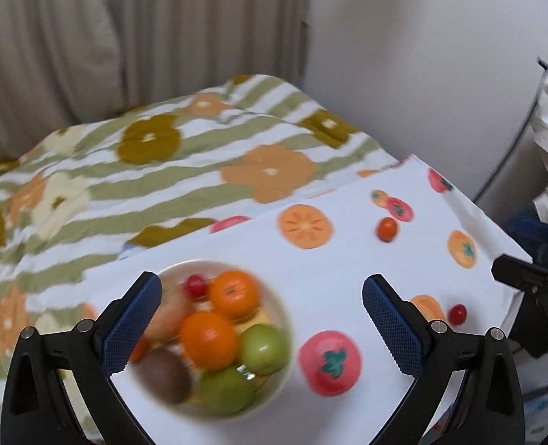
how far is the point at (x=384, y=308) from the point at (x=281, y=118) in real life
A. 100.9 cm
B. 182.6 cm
A
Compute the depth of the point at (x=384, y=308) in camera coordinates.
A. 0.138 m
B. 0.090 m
B
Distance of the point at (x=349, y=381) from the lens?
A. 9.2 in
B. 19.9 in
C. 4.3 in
A
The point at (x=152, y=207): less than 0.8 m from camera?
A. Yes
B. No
A
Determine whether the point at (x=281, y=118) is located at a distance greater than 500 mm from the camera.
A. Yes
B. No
A
